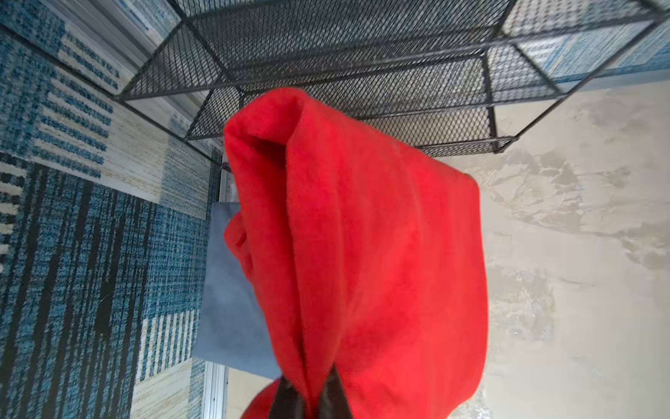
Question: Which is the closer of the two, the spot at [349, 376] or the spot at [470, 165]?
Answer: spot at [349, 376]

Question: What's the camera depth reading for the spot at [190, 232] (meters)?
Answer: 0.39

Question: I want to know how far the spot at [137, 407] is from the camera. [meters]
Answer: 0.28

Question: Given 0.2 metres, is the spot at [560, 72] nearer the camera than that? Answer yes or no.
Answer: no

